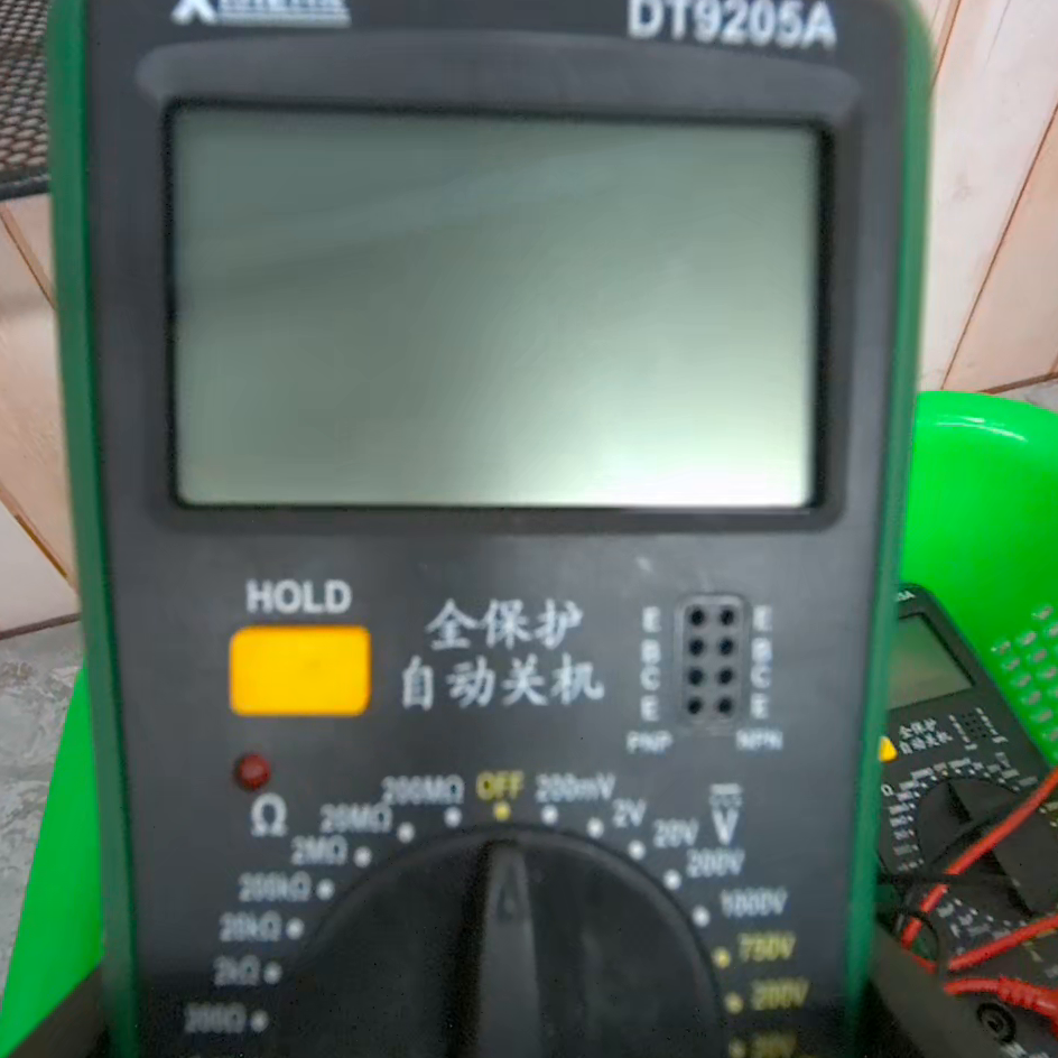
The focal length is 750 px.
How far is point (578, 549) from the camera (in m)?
0.073
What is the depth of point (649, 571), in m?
0.074
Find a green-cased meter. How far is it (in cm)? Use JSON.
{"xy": [494, 196], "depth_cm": 7.1}
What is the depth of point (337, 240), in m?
0.070
